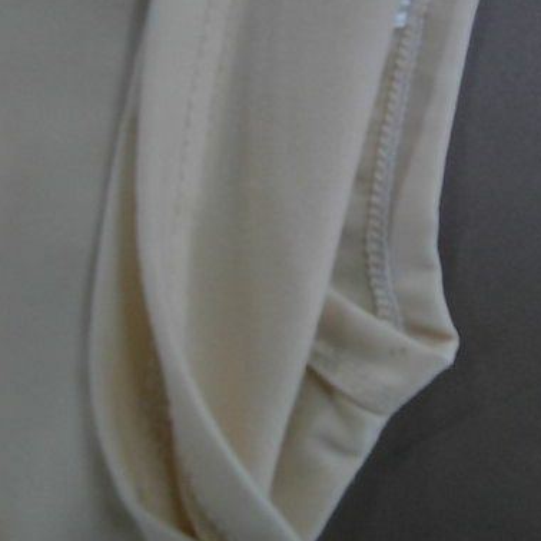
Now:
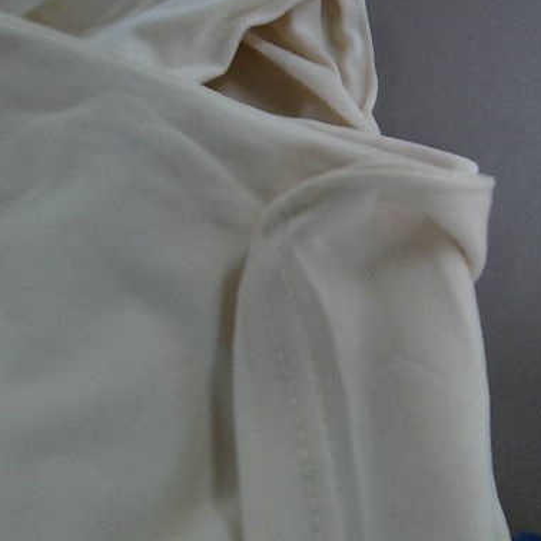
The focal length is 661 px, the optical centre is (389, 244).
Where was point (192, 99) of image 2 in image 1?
out of view
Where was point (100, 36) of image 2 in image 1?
out of view
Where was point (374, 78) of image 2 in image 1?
out of view
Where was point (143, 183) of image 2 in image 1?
out of view
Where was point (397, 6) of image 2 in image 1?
out of view
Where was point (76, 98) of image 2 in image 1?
out of view
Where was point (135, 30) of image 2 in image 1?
out of view
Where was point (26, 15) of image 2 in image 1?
out of view
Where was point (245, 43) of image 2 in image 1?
out of view
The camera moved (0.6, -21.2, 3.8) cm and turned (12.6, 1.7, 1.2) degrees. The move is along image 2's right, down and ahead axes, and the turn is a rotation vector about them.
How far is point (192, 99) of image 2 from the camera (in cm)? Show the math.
Same point in image 1: out of view, so can't triangulate
Estimated depth ≈ 15.9 cm
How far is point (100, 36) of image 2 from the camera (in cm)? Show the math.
Same point in image 1: out of view, so can't triangulate
Estimated depth ≈ 16.7 cm
